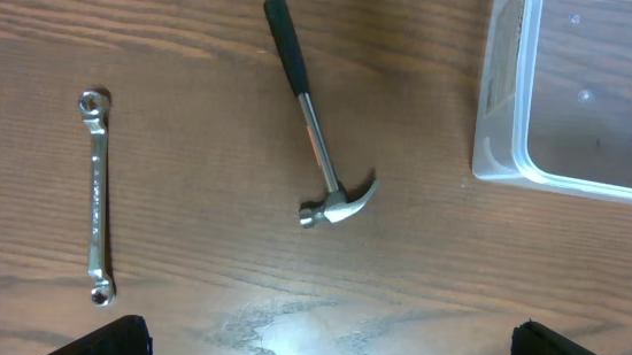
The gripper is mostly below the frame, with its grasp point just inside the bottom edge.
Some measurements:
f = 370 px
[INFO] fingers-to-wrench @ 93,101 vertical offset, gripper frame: 18 mm up
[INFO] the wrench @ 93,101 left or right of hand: left
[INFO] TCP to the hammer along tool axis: 184 mm
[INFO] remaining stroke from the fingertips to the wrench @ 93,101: 228 mm
